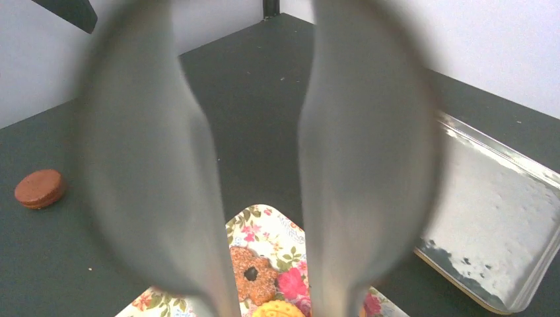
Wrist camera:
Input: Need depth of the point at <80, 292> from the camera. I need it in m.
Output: 0.239
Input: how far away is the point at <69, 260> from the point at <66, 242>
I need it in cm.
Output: 2.2
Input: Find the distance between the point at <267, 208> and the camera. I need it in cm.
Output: 27.2
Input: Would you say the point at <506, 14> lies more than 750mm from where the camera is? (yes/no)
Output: No
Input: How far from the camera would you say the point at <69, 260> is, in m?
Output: 0.259
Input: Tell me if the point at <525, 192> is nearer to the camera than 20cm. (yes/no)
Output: No
